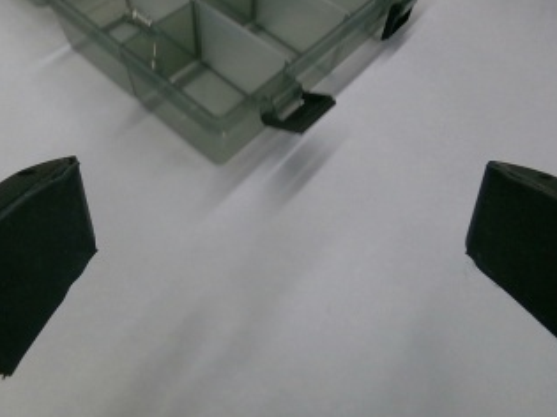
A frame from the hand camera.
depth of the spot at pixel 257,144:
20.8 centimeters.
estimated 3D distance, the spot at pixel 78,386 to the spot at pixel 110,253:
5.5 centimeters.
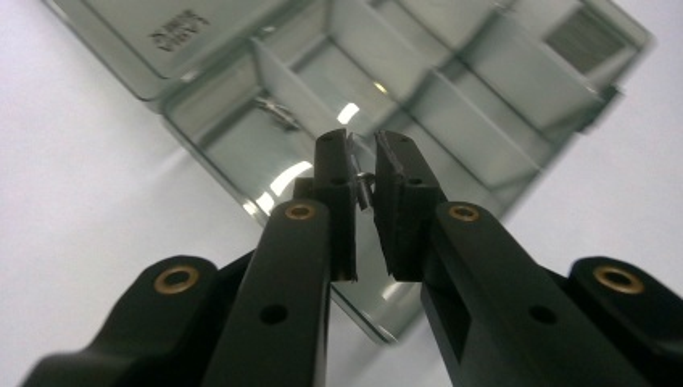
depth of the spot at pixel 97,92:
17.7 centimeters.
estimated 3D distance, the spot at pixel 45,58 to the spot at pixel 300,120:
13.3 centimeters.
